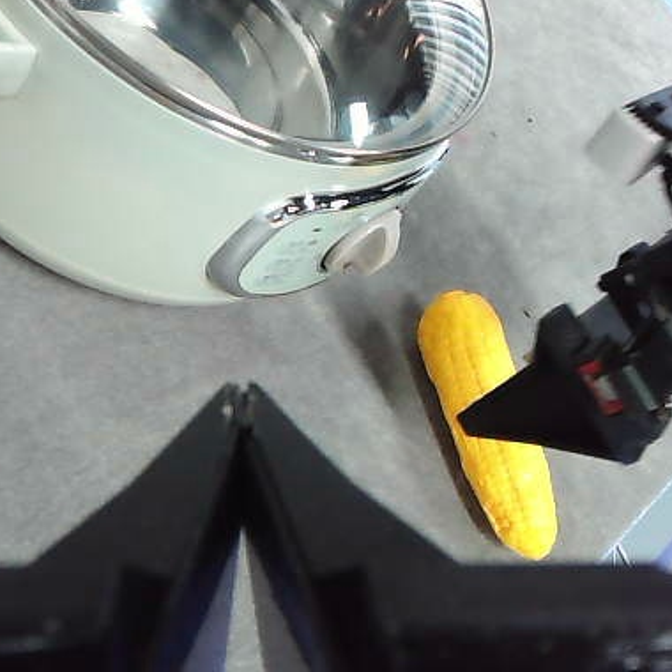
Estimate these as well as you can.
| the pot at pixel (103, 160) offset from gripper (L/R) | Left by 1.8 in |
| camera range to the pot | 10.8 in |
